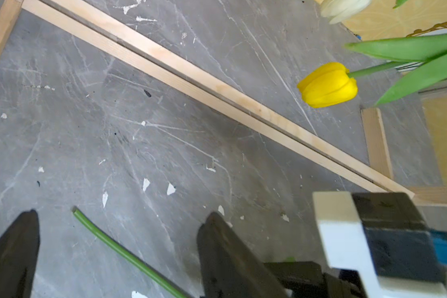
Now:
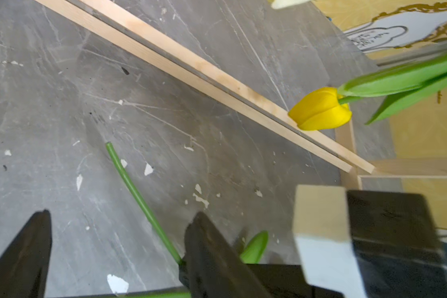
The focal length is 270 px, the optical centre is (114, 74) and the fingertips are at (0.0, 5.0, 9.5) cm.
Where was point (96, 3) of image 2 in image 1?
[121, 32]
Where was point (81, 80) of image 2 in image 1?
[106, 103]
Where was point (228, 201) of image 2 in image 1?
[252, 224]
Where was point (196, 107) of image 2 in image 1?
[218, 128]
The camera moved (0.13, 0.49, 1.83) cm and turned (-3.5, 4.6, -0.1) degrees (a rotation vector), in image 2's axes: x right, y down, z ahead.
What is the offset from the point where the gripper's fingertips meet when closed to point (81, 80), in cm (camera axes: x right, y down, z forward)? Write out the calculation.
Match in image 1: (106, 103)
Lens distortion: small
Corrected for the turn = (106, 103) rotated by (3.5, -4.6, 0.1) degrees = (84, 86)
Shift in y = 86 - 80 = 6 px, too small to triangulate
Depth: about 24.1 cm
Right of the camera = (x - centre x) * depth / focal length = (81 - 114) * 24.1 / 270 = -2.9 cm
Down from the camera = (y - centre y) * depth / focal length = (80 - 74) * 24.1 / 270 = 0.5 cm
Offset = (right, down, depth) - fingertips = (-2.9, 0.5, 24.1) - (0.0, 5.0, 9.5) = (-2.9, -4.5, 14.6) cm
Between the fingers? no
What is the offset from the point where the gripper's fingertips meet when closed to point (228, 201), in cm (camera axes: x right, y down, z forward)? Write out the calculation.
Match in image 1: (252, 224)
Lens distortion: small
Corrected for the turn = (252, 224) rotated by (3.5, -4.6, 0.1) degrees = (222, 198)
Shift in x = 222 - 228 = -6 px, too small to triangulate
Depth: about 29.8 cm
Right of the camera: about 12.6 cm
Down from the camera: about 13.2 cm
Offset = (right, down, depth) - fingertips = (12.6, 13.2, 29.8) - (0.0, 5.0, 9.5) = (12.6, 8.2, 20.3) cm
Between the fingers? no
